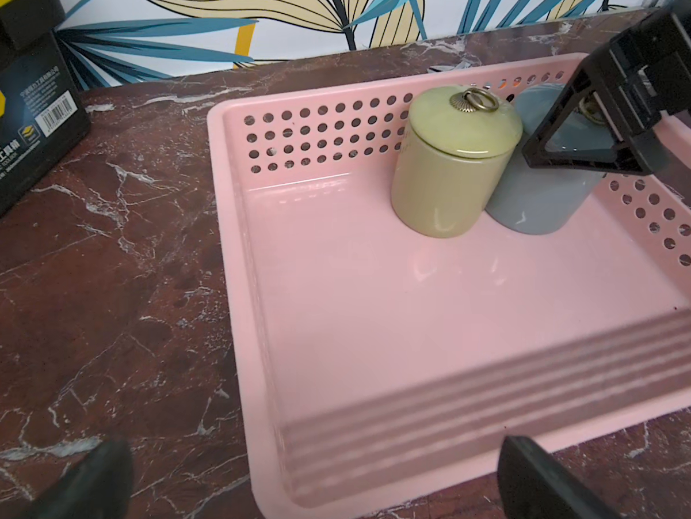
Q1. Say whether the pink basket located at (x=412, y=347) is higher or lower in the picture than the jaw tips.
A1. higher

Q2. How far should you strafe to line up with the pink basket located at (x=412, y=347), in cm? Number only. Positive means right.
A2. 6.8

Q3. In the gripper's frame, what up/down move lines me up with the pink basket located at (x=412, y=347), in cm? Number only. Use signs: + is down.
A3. 9.7

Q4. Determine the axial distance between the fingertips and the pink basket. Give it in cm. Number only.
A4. 14.2

